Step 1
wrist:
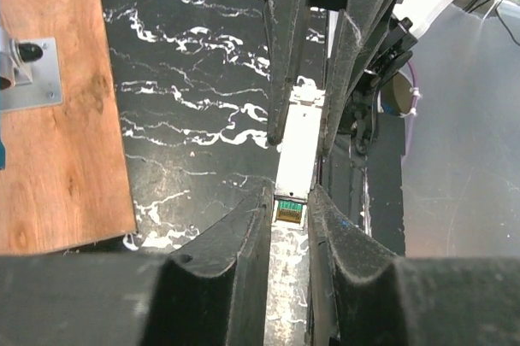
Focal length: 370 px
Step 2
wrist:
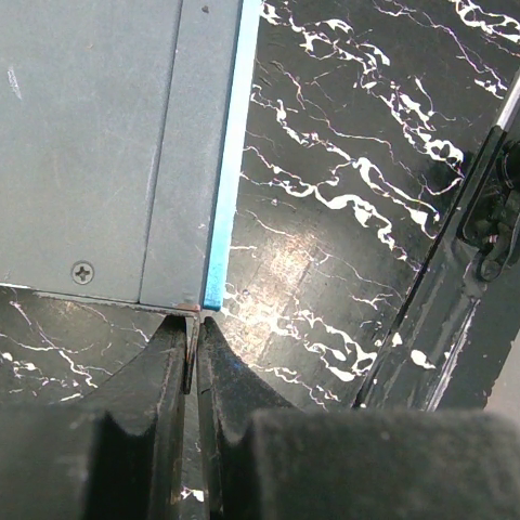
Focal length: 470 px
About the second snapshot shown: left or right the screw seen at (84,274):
left
